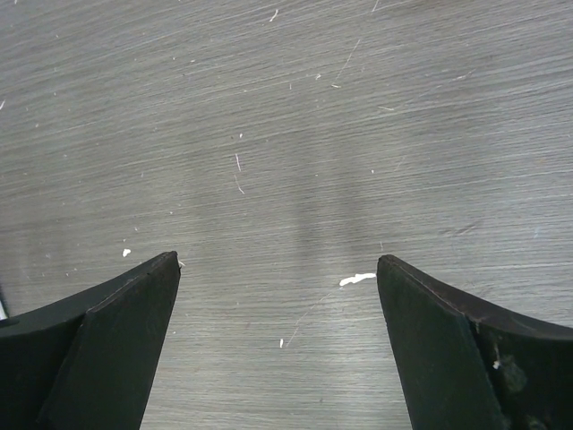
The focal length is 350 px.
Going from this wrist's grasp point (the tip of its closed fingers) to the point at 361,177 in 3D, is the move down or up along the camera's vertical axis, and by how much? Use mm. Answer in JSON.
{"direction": "up", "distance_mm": 53}

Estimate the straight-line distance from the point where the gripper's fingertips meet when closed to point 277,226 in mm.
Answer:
170

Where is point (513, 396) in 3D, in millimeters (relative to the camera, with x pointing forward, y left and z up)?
(63, -42, -32)

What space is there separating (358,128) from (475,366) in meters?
0.25

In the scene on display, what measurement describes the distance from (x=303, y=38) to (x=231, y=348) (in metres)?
0.29

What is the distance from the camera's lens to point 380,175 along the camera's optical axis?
0.967 ft

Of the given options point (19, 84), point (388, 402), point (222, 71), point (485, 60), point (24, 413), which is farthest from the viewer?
point (19, 84)

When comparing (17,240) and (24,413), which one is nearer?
(24,413)

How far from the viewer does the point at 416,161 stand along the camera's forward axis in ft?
0.94

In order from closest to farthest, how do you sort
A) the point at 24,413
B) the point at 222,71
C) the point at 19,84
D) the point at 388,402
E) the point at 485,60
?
the point at 24,413, the point at 485,60, the point at 388,402, the point at 222,71, the point at 19,84

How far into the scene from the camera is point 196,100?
340mm

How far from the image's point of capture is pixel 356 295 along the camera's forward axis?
0.30 m

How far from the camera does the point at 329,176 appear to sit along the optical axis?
306mm

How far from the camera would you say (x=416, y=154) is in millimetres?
287

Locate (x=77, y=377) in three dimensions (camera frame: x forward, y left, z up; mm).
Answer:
(76, 45, -35)

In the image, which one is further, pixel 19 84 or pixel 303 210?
pixel 19 84

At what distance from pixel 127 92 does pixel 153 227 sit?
0.14 metres

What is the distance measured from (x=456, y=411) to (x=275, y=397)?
272 mm

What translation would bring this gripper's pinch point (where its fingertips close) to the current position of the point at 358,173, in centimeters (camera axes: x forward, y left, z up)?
(15.0, -6.8, 5.7)

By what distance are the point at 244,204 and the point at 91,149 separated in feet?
0.61

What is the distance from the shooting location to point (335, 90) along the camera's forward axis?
30.4 centimetres

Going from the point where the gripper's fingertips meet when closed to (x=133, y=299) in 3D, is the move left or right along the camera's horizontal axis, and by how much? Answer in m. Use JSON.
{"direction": "left", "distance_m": 0.042}

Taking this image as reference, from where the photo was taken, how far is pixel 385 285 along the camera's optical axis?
13.8 cm

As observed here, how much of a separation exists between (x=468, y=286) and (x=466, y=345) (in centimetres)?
22.9

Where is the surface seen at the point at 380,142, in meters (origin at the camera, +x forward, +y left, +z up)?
(0.295, -0.083, 0.064)

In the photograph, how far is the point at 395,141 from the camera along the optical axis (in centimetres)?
29.1

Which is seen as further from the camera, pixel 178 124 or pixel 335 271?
pixel 178 124
